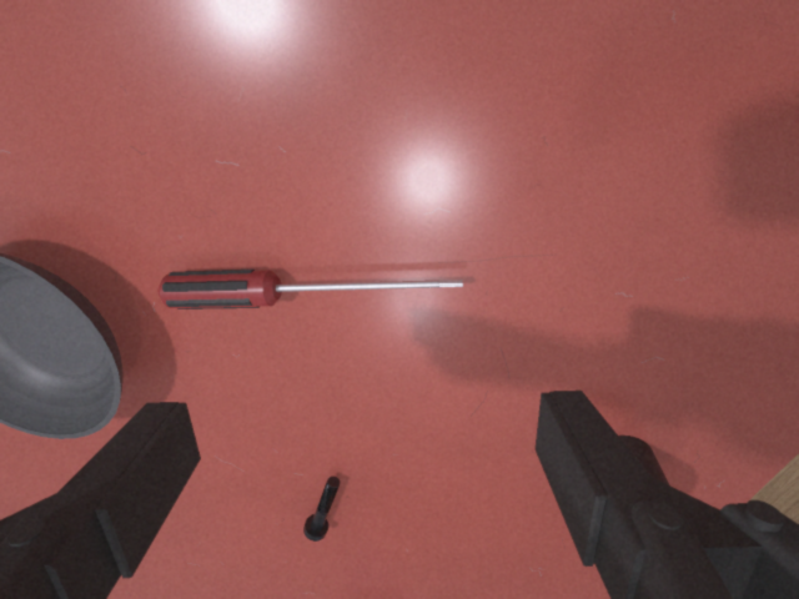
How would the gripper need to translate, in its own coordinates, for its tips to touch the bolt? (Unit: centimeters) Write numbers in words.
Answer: four centimetres to the left; sixteen centimetres down; eleven centimetres forward
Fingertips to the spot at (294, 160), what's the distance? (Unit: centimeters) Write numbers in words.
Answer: twelve centimetres
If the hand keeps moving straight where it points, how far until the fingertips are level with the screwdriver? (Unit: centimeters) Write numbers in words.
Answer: nine centimetres
